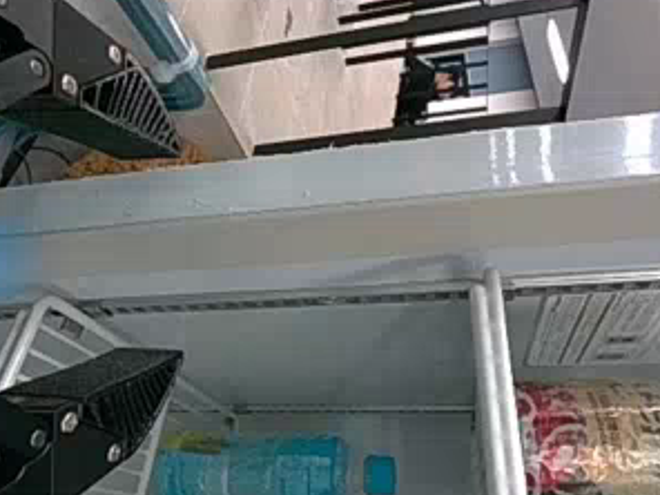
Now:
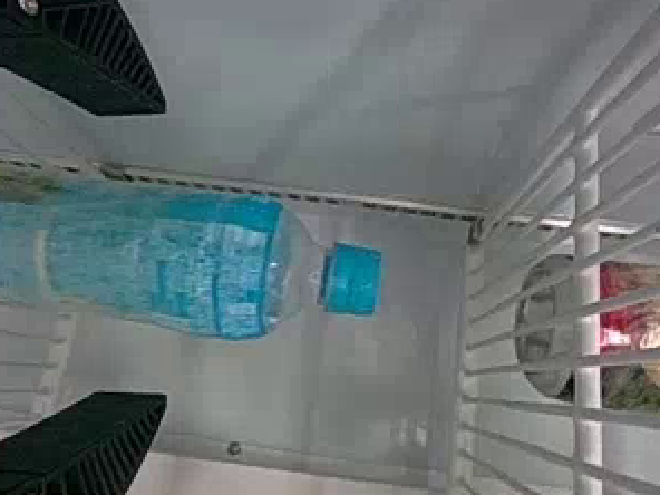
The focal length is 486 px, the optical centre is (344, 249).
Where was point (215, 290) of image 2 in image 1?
[309, 492]
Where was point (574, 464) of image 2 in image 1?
out of view
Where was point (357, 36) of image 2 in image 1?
[361, 353]
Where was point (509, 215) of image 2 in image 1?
[482, 413]
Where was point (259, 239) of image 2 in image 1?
[327, 461]
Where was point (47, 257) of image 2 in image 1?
[228, 483]
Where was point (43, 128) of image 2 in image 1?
[204, 394]
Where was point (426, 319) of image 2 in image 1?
[457, 487]
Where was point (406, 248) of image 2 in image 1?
[434, 435]
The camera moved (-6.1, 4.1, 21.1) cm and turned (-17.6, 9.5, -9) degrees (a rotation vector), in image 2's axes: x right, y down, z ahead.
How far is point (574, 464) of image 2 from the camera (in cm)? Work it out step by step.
In image 1: out of view, so can't triangulate
Estimated depth ≈ 15.9 cm
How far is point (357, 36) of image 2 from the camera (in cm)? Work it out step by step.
In image 1: (361, 353)
Lens distortion: small
Corrected for the turn = (361, 353) rotated by (17.6, -9.5, 9) degrees = (275, 198)
Shift in y = 198 − 36 = 162 px
Pixels from centre = 198 − 249 = -51 px
Depth = (focal length × move down − pixels from centre × move ahead) ÷ shift = (486 × 4.1 − (-51) × 21.1) ÷ 162 = (1992.6 − (-1076.1)) ÷ 162 = 3068.7 ÷ 162 = 18.9 cm
